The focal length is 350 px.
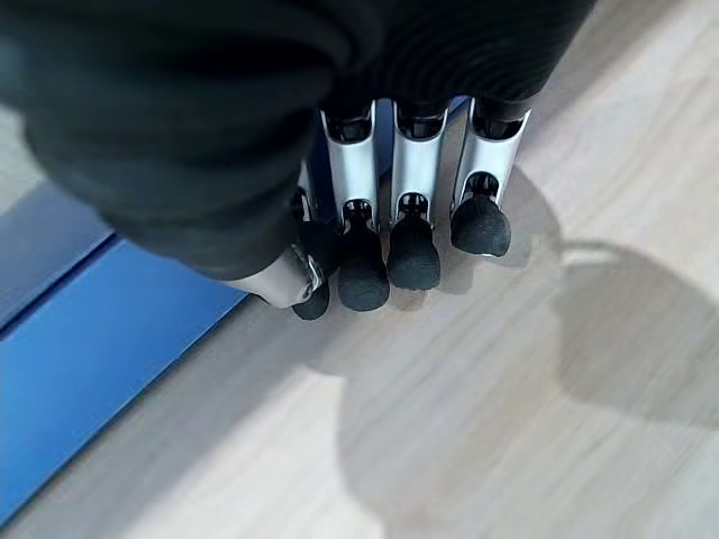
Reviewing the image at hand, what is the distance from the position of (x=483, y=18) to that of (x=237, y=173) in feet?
0.162

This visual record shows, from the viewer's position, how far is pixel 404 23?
61mm

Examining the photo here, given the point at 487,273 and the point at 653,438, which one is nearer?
the point at 653,438

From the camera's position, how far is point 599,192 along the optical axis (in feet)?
0.525

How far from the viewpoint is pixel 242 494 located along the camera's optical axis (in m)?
0.147

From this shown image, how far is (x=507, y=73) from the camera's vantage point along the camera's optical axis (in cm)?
7.3

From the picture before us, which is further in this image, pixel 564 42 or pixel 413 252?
pixel 413 252

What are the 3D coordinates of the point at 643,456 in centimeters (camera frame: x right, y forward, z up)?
(10.3, 12.1, -5.8)

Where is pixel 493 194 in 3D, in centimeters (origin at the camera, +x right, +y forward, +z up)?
(5.6, 13.1, 3.3)

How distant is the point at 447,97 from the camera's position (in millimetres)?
81

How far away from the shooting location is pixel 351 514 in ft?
0.448

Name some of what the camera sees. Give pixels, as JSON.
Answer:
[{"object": "blue folder", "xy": [90, 371]}, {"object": "pale wooden cabinet shelf", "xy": [507, 427]}]

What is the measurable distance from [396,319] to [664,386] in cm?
9.9

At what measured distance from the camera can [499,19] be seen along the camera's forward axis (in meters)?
0.061

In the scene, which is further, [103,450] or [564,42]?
[103,450]

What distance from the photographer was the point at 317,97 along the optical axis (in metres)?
0.061

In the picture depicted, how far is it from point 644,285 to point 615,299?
12mm

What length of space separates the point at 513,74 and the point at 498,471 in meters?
0.126
